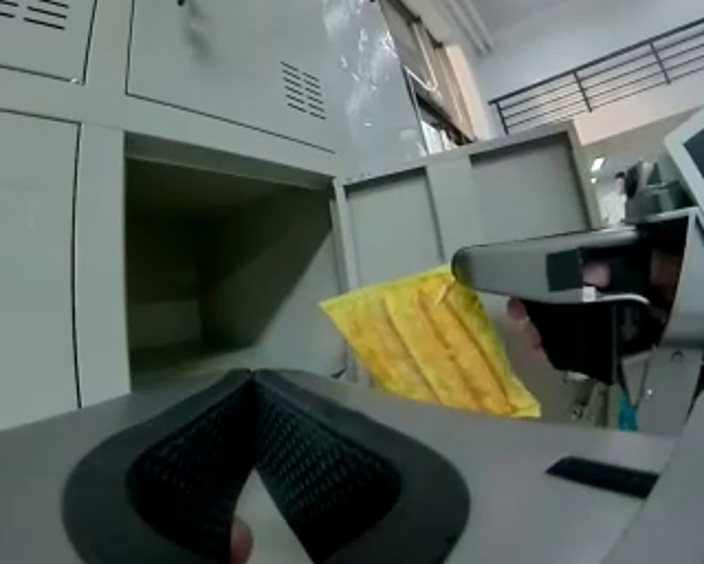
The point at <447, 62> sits 5.721 m from the camera.
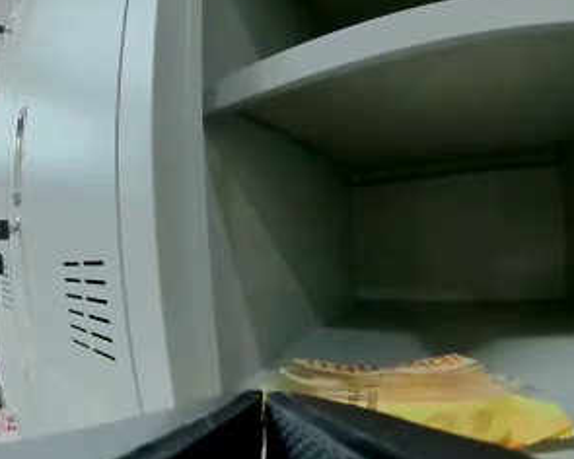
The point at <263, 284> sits 0.234 m from the camera.
